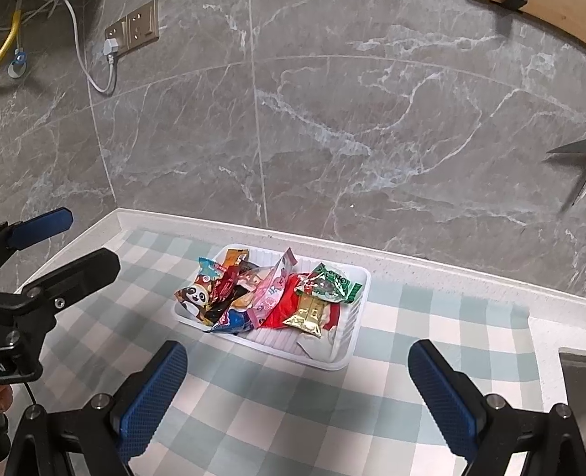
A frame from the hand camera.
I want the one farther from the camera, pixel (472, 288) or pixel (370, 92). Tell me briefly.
As for pixel (472, 288) and pixel (370, 92), the farther away is pixel (472, 288).
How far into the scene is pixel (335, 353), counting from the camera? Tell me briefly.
Pixel (335, 353) has a depth from the camera of 33.7 centimeters.
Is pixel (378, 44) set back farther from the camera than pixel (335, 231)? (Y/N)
N
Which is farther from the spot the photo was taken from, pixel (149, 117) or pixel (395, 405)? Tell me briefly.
Comparing pixel (395, 405) and pixel (149, 117), the more distant object is pixel (149, 117).
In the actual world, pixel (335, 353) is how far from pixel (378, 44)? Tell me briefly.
The straight-line distance between pixel (335, 353) and pixel (378, 44) is 40.8 centimeters.
